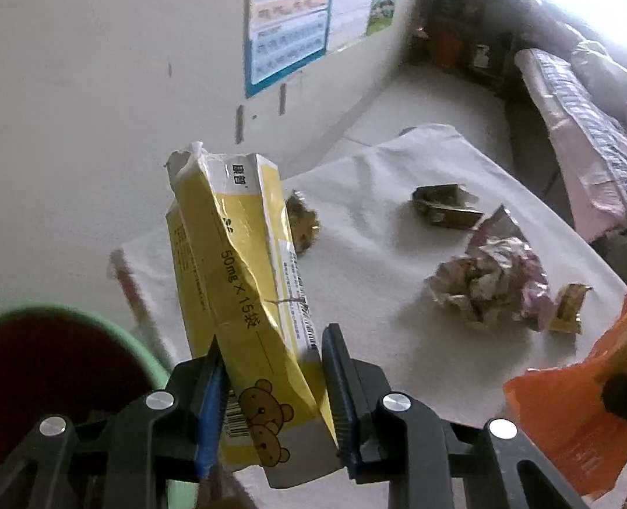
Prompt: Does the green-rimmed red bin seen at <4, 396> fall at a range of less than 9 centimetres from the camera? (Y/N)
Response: N

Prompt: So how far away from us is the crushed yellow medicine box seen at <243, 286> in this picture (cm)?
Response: About 10.0 centimetres from the camera.

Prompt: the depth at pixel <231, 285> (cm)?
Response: Somewhere near 10.0 centimetres.

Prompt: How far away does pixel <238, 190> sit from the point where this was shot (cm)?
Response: That's 12.0 centimetres.

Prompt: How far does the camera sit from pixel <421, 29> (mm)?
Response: Maybe 1935 millimetres.

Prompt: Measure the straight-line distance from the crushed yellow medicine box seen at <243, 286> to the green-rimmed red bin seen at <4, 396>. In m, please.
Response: I get 0.320 metres.

